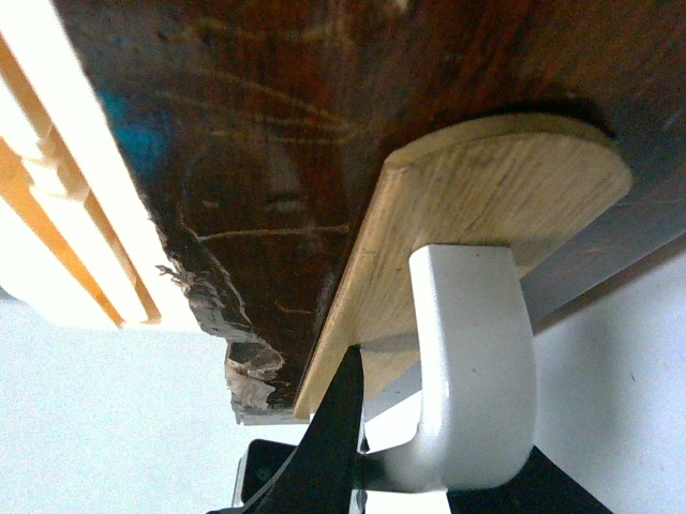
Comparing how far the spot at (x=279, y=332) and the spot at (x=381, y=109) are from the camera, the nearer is the spot at (x=381, y=109).
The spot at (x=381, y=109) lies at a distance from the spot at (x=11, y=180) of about 8 cm.
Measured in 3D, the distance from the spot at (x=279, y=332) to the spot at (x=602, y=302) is 20 cm.
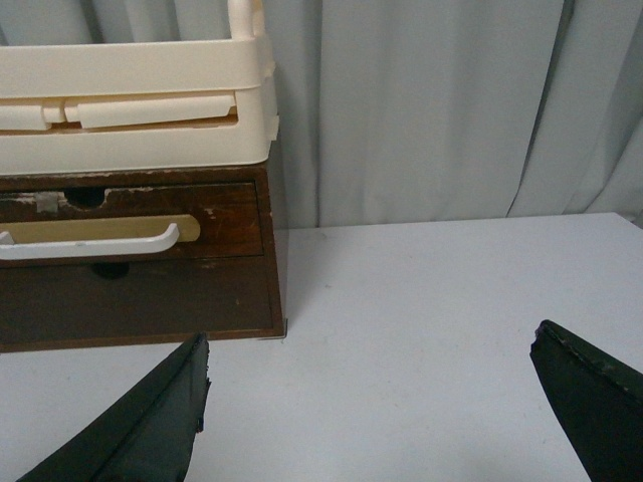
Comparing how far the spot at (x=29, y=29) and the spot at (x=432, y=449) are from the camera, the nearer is the spot at (x=432, y=449).
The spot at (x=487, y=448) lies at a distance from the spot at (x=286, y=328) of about 25 cm.
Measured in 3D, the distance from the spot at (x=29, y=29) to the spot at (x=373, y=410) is 61 cm.
